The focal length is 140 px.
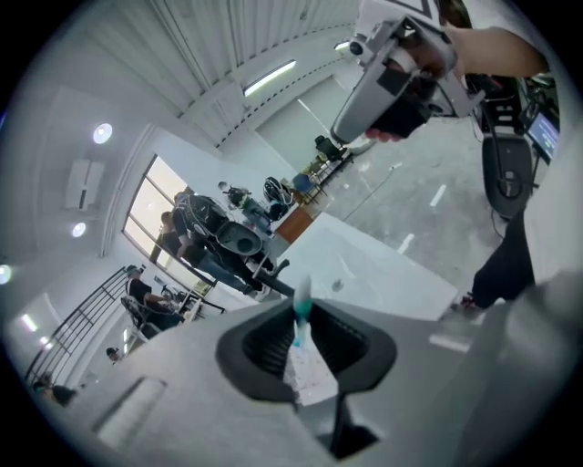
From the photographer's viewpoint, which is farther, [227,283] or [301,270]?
[227,283]

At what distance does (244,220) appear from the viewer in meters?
3.442

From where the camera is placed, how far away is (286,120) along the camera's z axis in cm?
340.2

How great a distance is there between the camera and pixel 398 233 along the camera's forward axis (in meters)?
1.168

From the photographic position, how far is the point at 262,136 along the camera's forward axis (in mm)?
3389

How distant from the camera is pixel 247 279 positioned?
156.3 cm

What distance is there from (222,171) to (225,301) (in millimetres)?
3260

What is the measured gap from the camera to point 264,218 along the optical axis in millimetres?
3029

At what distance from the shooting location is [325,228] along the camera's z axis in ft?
2.184

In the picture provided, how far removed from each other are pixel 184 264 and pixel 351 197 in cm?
547.1

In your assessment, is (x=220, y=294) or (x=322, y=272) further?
(x=220, y=294)

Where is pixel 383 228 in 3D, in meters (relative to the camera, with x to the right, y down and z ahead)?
(0.943, -0.040, 1.348)

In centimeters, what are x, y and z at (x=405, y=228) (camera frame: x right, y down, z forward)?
(105.8, -3.6, 113.7)

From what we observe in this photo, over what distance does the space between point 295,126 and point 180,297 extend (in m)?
6.799

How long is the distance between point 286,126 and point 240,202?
2.785 meters

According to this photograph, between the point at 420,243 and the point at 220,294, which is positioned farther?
the point at 220,294

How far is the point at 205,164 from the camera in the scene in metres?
3.162
